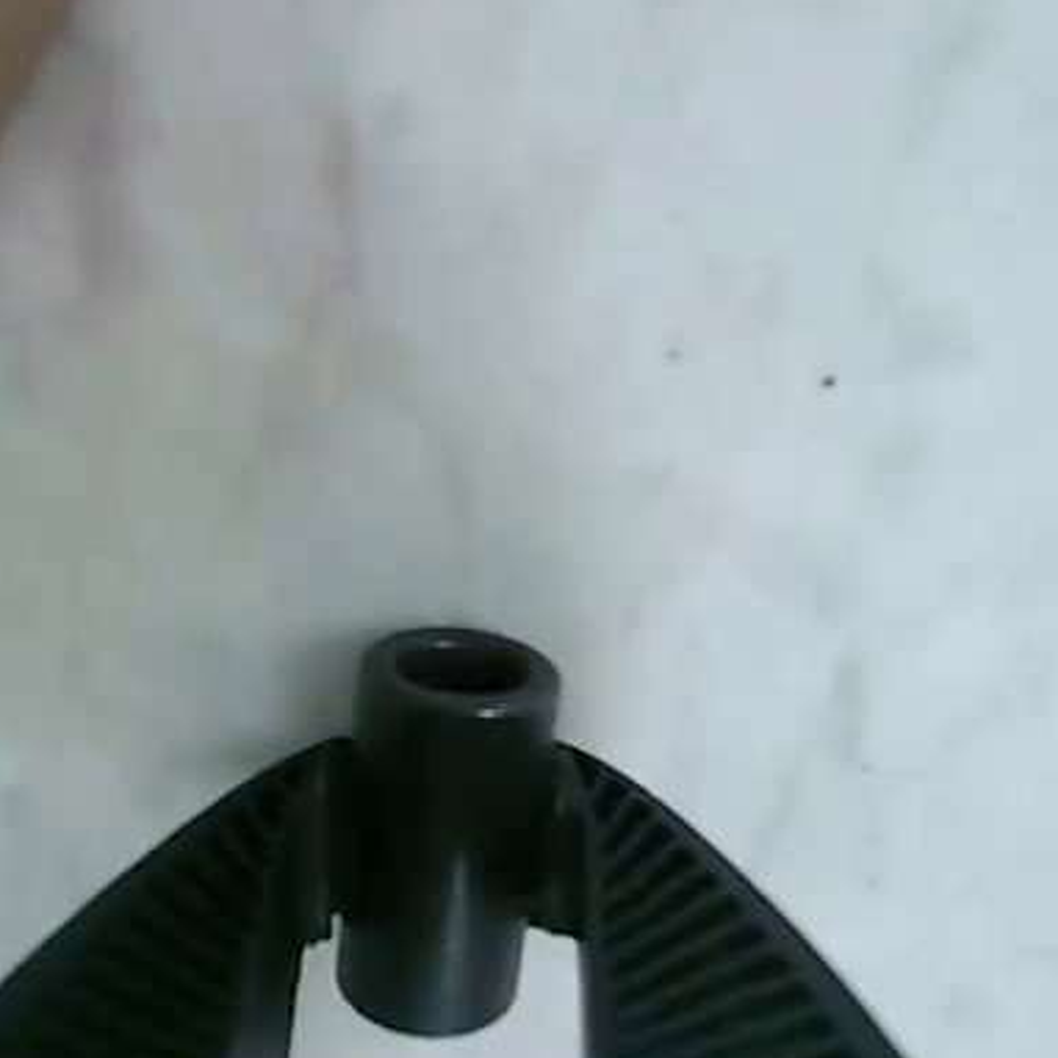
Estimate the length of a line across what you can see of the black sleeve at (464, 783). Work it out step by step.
Real span ≈ 4.1 cm
Endpoints: (448, 1035), (475, 629)
Apparent span = √((475 - 448)² + (1035 - 629)²) = 407 px
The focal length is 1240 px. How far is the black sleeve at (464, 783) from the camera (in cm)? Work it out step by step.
Depth = focal length · real span / apparent span = 1240 · 4.1 / 407 = 12.5 cm
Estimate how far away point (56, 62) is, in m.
0.11
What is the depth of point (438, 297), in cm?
11.3
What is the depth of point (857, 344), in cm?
11.3
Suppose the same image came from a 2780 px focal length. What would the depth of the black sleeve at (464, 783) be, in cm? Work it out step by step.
Depth = focal length · real span / apparent span = 2780 · 4.1 / 407 = 28.0 cm
